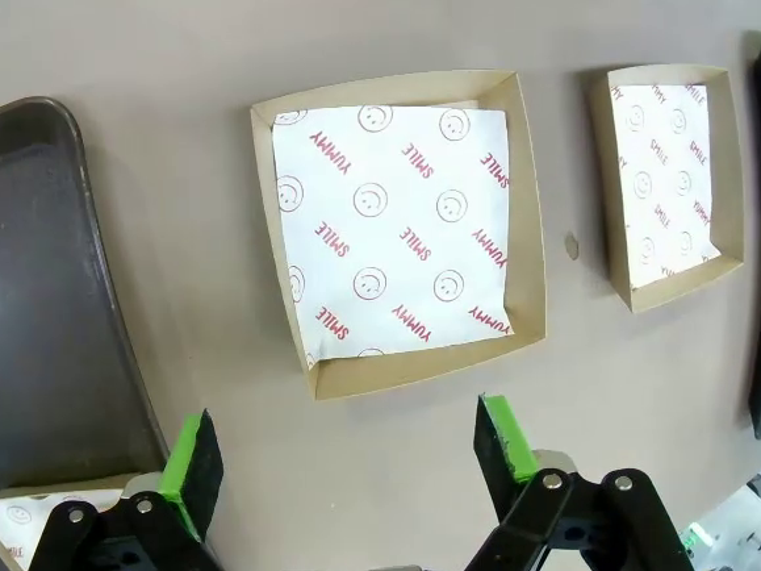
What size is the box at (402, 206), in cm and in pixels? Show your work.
True size ~ 15.3 cm
Endpoints: (381, 78), (432, 376)
Size in pixels = sqrt((432 - 381)**2 + (376 - 78)**2) = 302 px
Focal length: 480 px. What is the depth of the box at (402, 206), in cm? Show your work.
Distance from the camera = focal length * true size / size in pixels = 480 * 15.3 / 302 = 24.3 cm
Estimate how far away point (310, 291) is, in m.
0.246
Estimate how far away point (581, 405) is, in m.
0.294
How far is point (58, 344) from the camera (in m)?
0.227
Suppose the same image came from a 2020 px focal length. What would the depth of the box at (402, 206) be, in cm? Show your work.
Distance from the camera = focal length * true size / size in pixels = 2020 * 15.3 / 302 = 102.3 cm
